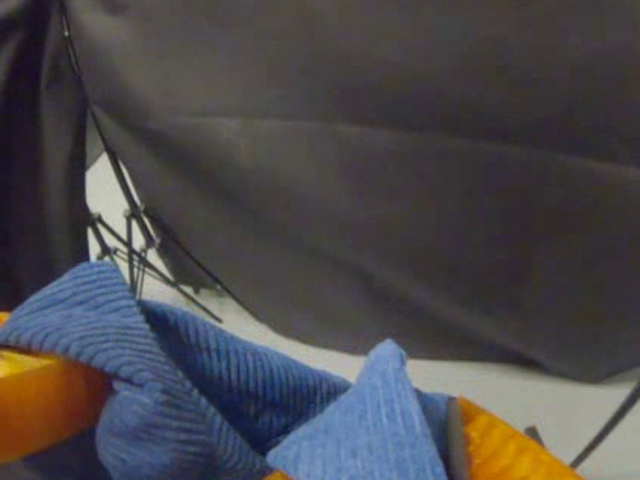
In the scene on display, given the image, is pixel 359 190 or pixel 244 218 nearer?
pixel 359 190

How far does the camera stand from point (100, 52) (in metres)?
0.73

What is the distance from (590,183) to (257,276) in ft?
2.12

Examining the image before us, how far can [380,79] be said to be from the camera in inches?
23.32

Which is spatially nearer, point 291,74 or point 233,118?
point 291,74

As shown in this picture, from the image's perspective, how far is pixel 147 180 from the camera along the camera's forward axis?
0.90m

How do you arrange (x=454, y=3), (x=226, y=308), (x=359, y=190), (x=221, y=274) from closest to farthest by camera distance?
1. (x=454, y=3)
2. (x=359, y=190)
3. (x=221, y=274)
4. (x=226, y=308)

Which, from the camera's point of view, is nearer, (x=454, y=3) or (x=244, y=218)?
(x=454, y=3)

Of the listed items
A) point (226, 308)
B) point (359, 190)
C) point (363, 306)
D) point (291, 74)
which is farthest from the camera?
point (226, 308)

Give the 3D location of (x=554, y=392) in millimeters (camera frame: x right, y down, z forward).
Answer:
(485, 384, 904)

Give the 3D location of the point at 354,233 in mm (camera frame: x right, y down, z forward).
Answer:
(55, -11, 773)

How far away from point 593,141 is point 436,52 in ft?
0.78

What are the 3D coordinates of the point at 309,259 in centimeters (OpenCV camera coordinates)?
(-2.0, 4.0, 86.7)

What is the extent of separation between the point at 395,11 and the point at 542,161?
0.29 m

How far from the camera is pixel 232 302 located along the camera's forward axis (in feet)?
3.77

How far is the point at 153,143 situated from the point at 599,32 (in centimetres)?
72.4

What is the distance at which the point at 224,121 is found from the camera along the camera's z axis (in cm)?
72.1

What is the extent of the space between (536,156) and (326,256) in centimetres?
40.8

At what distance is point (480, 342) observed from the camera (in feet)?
2.92

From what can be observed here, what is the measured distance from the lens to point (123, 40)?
2.314 feet

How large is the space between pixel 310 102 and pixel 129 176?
1.563 ft

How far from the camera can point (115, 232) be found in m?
1.02

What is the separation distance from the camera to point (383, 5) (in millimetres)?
528
